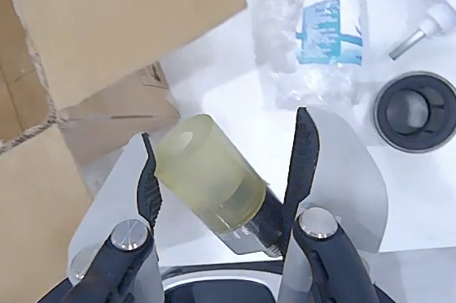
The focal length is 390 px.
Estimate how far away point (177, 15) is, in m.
0.19
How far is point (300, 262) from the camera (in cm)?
8.4
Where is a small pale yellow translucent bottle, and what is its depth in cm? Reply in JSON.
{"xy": [201, 166], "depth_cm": 11.3}
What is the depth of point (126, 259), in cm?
8.2
